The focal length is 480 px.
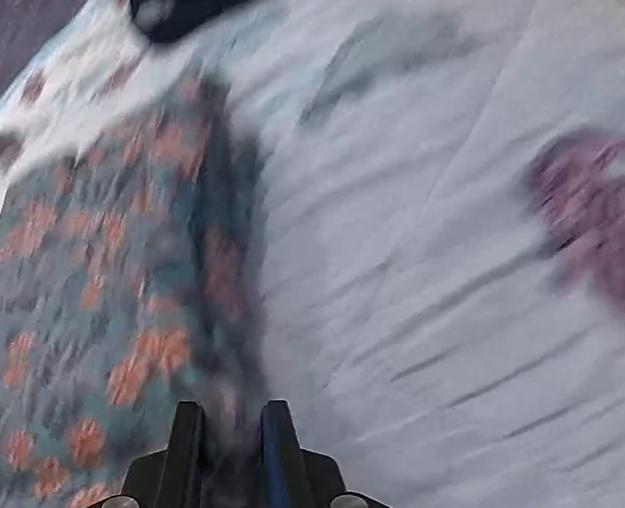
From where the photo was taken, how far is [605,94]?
19.7cm

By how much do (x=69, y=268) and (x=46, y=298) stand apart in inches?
0.85

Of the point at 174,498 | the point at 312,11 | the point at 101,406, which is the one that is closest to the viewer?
the point at 174,498

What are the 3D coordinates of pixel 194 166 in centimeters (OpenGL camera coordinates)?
(-5.7, 4.4, -23.1)

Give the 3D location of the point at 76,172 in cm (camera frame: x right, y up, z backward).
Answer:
(-16.5, 6.1, -31.0)

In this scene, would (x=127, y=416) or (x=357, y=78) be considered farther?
(x=357, y=78)

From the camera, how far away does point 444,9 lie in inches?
11.78

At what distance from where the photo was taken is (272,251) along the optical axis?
210mm

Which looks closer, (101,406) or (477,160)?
(101,406)

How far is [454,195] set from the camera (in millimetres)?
184

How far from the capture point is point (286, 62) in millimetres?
320

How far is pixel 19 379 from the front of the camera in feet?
0.65

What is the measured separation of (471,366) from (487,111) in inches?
4.94

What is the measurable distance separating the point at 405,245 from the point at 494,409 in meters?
0.07

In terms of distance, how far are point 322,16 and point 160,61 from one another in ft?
0.71

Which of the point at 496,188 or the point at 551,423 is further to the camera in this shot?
the point at 496,188

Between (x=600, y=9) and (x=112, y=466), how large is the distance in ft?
1.30

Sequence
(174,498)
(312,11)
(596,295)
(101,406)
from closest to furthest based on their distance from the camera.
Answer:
(174,498), (596,295), (101,406), (312,11)

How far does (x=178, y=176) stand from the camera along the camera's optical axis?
0.760 feet

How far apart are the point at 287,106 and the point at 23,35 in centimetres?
113.7

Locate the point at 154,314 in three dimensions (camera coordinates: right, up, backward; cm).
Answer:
(-6.1, -2.3, -17.8)

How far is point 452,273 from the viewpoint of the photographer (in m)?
0.16

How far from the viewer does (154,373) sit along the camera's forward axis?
159 mm
